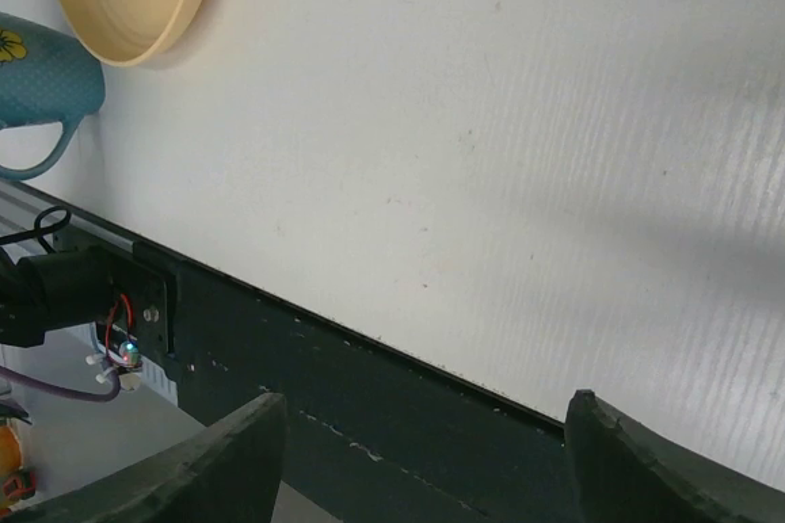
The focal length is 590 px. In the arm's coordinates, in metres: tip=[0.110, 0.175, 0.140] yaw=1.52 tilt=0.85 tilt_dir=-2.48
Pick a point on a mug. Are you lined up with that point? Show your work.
Mug: pixel (2, 73)
Where the gripper would land, going straight down: (612, 306)
Offset right in the picture ~ -0.402 m
Offset up in the picture ~ 0.122 m
Picture right, in the arm's axes = (cos(yaw), sin(yaw)) = (cos(1.52), sin(1.52)) = (0.051, 0.999)
Picture up, in the arm's axes = (-sin(yaw), cos(yaw)) = (-0.999, 0.051)
Move = offset right * picture right + offset up * picture up = -0.402 * (0.051, 0.999) + 0.122 * (-0.999, 0.051) = (-0.142, -0.395) m
New position = tip + move = (0.110, 0.175) + (-0.142, -0.395) = (-0.032, -0.220) m
Distance to move = sqrt((-0.142)**2 + (-0.395)**2) = 0.420 m
Lined up (within 0.02 m)? 0.420 >= 0.02, so no
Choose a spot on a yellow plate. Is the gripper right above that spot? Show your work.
Yellow plate: pixel (125, 30)
Where the gripper would land, going straight down: (612, 306)
Offset right in the picture ~ -0.353 m
Offset up in the picture ~ 0.151 m
Picture right, in the arm's axes = (cos(yaw), sin(yaw)) = (cos(1.52), sin(1.52)) = (0.051, 0.999)
Picture up, in the arm's axes = (-sin(yaw), cos(yaw)) = (-0.999, 0.051)
Move = offset right * picture right + offset up * picture up = -0.353 * (0.051, 0.999) + 0.151 * (-0.999, 0.051) = (-0.169, -0.345) m
New position = tip + move = (0.110, 0.175) + (-0.169, -0.345) = (-0.059, -0.170) m
Distance to move = sqrt((-0.169)**2 + (-0.345)**2) = 0.384 m
Lined up (within 0.02 m)? 0.384 >= 0.02, so no
